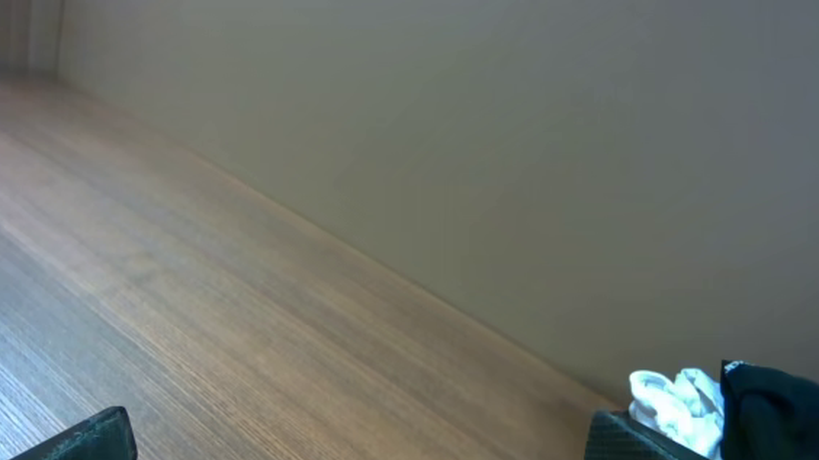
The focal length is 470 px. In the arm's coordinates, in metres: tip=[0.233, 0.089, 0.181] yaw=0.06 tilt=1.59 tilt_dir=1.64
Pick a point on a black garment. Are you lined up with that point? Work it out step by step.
Black garment: at (780, 443)
Spot straight below the gripper: below the image
Gap right in the image ≈ 0.357 m
Gap up in the image ≈ 0.196 m
Image right, in the arm's axes = (cos(yaw), sin(yaw)) = (cos(0.06), sin(0.06)) = (0.998, 0.060)
Image up, in the arm's axes = (-sin(yaw), cos(yaw)) = (-0.060, 0.998)
Move = gap right * image right + gap up * image up = 0.357 * (0.998, 0.060) + 0.196 * (-0.060, 0.998) = (0.345, 0.217) m
Target = tip + move = (0.233, 0.089) + (0.345, 0.217) = (0.578, 0.306) m
Distance to move = sqrt(0.345^2 + 0.217^2) = 0.408 m
Lined up (within 0.02 m)? 0.408 >= 0.02, so no
